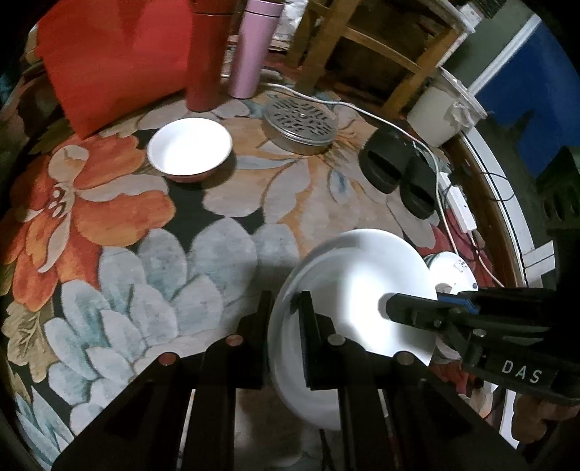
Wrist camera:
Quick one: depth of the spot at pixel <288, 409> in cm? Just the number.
20.8

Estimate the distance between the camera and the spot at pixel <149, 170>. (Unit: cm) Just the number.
26.5

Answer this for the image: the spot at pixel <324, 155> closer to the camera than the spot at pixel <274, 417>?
No

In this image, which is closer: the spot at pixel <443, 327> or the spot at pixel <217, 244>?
spot at pixel <443, 327>

